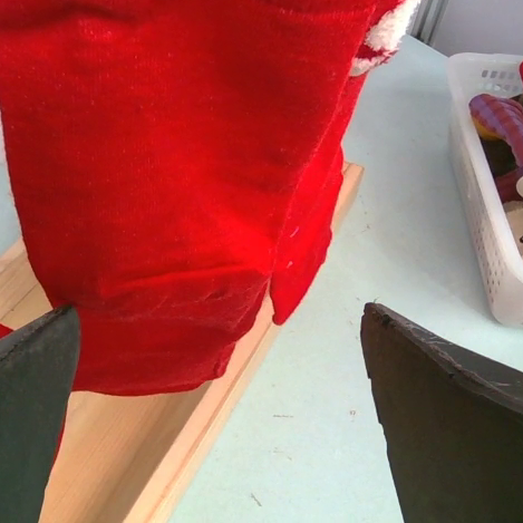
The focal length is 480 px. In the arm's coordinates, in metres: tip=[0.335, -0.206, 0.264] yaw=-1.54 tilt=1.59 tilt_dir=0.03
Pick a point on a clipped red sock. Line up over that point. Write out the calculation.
Clipped red sock: pixel (172, 87)
Going straight down, the gripper lands at: (220, 314)
Gap right in the image: about -0.011 m
Gap up in the image: about 0.010 m
Image right, in the arm's axes = (cos(yaw), sin(yaw)) = (cos(-1.54), sin(-1.54)) = (0.031, -1.000)
Image up, in the arm's axes = (-sin(yaw), cos(yaw)) = (1.000, 0.031)
Move = gap right * image right + gap up * image up = -0.011 * (0.031, -1.000) + 0.010 * (1.000, 0.031) = (0.010, 0.011) m
Goal = tip + move = (0.335, -0.206) + (0.010, 0.011) = (0.345, -0.195) m
Distance to move = sqrt(0.010^2 + 0.011^2) = 0.015 m
Lined up already (within 0.02 m)? 0.015 < 0.02, so yes
